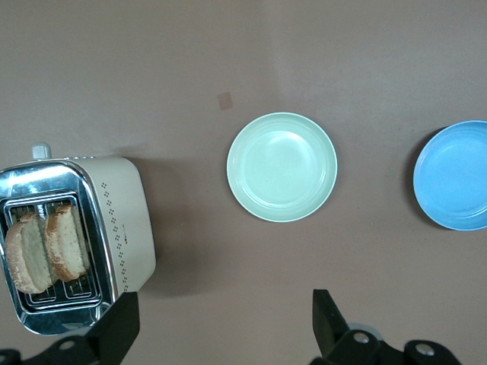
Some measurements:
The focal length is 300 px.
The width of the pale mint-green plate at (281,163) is 20.0 centimeters.
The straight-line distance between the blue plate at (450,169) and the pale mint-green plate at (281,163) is 31.0 centimeters.
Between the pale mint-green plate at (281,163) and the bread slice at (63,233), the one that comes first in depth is the bread slice.
